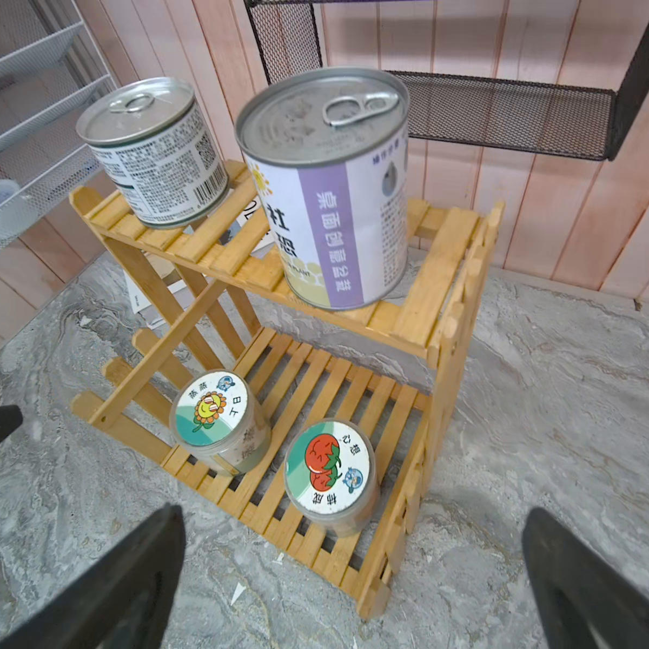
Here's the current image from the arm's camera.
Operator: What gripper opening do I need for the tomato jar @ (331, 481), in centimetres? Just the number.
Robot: 9.0
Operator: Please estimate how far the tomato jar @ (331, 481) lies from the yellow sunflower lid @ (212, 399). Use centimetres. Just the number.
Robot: 15.0
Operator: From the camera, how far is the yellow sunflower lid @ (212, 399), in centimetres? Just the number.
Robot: 37.8
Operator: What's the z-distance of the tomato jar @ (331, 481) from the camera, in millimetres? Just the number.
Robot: 320
